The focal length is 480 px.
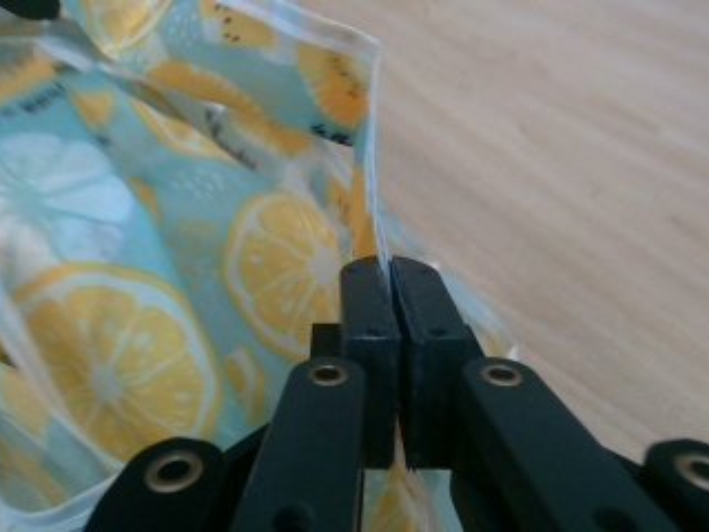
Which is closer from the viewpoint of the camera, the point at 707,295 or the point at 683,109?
the point at 707,295

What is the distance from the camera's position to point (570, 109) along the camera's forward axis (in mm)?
281

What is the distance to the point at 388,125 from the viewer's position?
11.03 inches

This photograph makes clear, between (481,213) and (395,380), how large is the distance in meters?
0.179

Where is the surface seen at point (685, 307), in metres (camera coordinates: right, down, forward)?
(0.144, 0.018, 0.211)

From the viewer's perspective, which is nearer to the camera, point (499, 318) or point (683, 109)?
point (499, 318)

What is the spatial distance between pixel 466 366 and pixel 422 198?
0.185 m

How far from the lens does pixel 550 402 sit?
0.207ft

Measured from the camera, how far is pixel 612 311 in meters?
0.211

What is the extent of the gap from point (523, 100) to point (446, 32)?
0.083 metres

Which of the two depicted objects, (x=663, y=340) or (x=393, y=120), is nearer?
(x=663, y=340)

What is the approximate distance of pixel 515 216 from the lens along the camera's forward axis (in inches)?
9.48

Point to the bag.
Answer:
[149,275]

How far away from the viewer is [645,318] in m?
0.209

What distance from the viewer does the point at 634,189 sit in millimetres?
247

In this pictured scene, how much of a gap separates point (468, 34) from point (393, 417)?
0.313m

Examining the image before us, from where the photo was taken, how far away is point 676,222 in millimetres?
235

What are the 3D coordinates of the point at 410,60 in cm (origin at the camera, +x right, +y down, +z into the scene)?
(3.6, -13.3, 31.1)
